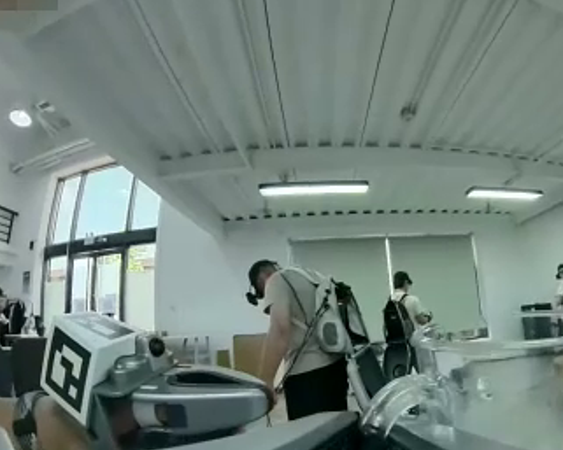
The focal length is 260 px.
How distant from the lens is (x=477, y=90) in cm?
176.8

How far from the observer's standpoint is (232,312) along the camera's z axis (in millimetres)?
4458

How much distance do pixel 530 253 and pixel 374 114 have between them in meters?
4.127

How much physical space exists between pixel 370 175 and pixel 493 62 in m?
2.025

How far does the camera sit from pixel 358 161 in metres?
2.700

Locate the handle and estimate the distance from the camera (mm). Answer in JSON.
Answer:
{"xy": [365, 435], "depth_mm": 71}

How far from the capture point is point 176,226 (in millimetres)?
5115

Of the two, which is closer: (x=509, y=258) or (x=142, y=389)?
(x=142, y=389)

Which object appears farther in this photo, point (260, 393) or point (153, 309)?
point (153, 309)

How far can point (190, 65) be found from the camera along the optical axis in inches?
75.65

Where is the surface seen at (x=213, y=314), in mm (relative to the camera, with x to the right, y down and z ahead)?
(-1224, 1481, 4493)

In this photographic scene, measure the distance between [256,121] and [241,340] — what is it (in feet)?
11.013

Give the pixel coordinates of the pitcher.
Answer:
(549, 391)

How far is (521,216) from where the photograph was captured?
12.170 feet

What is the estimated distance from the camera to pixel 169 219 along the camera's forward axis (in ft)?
17.006

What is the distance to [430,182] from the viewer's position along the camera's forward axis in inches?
132.49

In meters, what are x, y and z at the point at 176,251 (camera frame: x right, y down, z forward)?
(-1.931, 0.430, 4.955)

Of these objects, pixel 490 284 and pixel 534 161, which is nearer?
pixel 534 161

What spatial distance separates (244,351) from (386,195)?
3412 millimetres
